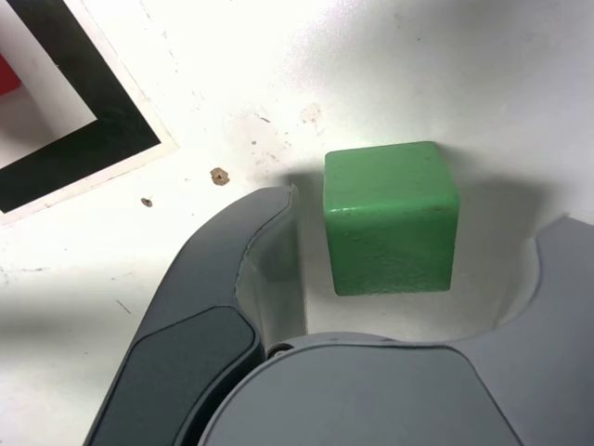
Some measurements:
**Pushing the green cube seen at 391,195 away from the black strip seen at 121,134: right or left, camera view?
a: left b: right**
b

**Suppose the black strip and a cup placed at the exact middle of the image trade positions. Which way does the cup travel, right or left?
a: left b: right**
a

**The green cube seen at 391,195 would vanish from the frame earliest under a pan in which direction, right or left?
a: right b: left**
b

